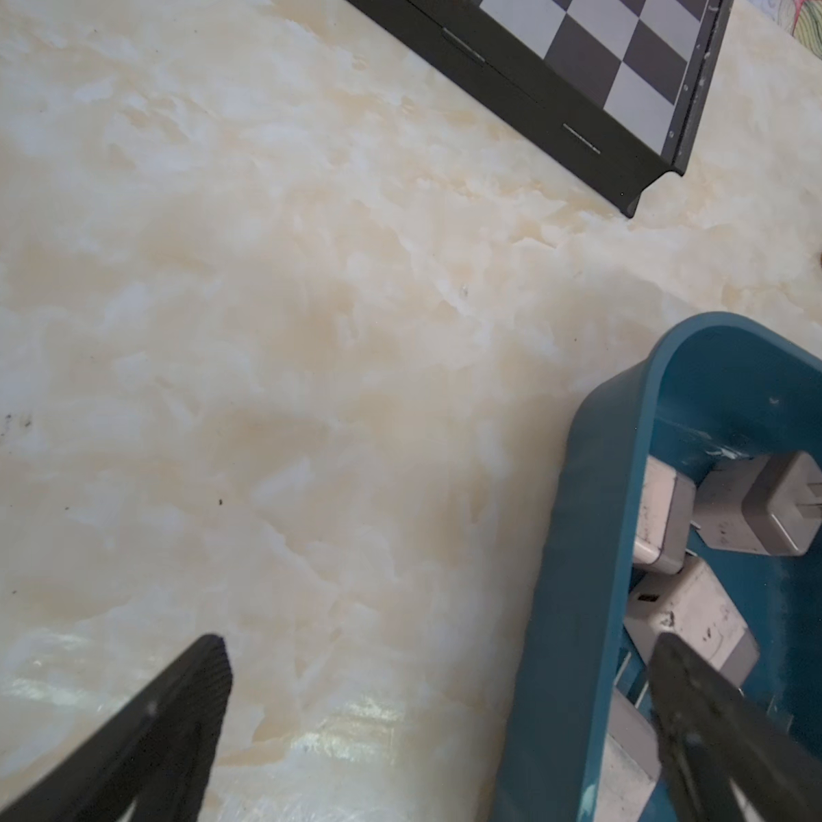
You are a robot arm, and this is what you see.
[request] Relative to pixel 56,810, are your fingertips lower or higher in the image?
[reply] In the image, the fingertips appear higher than pixel 56,810.
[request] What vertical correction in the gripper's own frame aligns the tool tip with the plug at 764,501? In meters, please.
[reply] For the arm to point straight at the plug at 764,501, its up/down shift in gripper coordinates is 0.032 meters down.
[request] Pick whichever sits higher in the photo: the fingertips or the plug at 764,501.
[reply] In the photo, the plug at 764,501 appears higher than the fingertips.
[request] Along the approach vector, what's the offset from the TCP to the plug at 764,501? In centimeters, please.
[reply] Approx. 9.0 centimeters.
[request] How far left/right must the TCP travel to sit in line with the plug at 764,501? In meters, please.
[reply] Roughly 0.133 meters to the right for the plug at 764,501.
